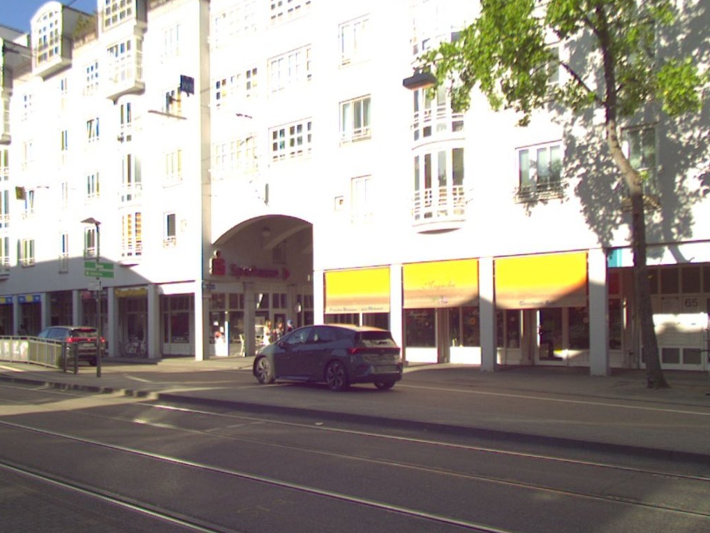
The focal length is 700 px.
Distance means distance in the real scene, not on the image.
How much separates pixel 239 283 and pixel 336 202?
809 cm

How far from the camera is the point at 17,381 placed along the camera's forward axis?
18818 mm

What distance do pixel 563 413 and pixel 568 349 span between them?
11487 mm

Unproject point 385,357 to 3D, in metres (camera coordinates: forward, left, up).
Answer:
(15.10, -0.65, -1.92)

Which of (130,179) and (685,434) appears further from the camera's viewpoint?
(130,179)

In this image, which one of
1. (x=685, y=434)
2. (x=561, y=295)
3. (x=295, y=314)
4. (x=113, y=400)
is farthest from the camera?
(x=295, y=314)

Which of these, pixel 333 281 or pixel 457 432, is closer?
pixel 457 432

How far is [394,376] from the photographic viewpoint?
49.2 feet

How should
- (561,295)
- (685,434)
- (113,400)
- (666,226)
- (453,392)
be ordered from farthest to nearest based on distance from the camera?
(561,295), (666,226), (453,392), (113,400), (685,434)

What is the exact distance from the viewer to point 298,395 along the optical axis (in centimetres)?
1494

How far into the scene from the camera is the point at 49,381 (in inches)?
752

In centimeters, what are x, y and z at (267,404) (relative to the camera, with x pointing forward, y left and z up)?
(1252, 160, -246)

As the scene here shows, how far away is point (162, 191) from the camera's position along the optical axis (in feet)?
103

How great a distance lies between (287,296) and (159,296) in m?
6.32

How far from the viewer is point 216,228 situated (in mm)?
30077

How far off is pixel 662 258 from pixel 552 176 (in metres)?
3.85

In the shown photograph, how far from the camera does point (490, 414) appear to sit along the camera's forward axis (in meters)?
11.5

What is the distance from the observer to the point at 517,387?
1832cm

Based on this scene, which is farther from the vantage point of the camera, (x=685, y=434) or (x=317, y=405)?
(x=317, y=405)

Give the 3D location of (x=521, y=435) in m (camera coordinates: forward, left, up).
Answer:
(9.13, -2.15, -2.14)

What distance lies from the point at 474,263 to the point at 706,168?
6.64 m

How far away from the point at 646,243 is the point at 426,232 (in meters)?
8.04

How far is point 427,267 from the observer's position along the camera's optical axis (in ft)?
75.6
